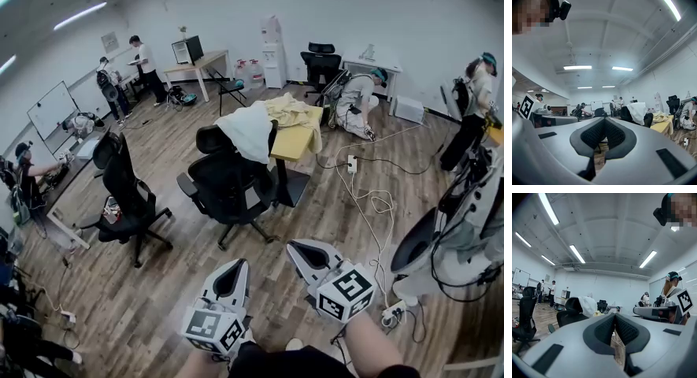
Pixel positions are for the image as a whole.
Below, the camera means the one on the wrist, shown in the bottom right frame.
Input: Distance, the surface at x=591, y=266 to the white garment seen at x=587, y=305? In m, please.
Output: Approx. 4.277 m
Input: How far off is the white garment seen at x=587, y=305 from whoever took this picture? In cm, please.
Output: Approx. 57.6 cm
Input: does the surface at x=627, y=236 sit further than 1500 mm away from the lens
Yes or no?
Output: Yes
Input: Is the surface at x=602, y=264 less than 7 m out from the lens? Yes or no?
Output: Yes
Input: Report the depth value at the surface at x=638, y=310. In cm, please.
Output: Approx. 14.9 cm
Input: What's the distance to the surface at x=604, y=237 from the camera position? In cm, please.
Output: Approx. 226.2 cm
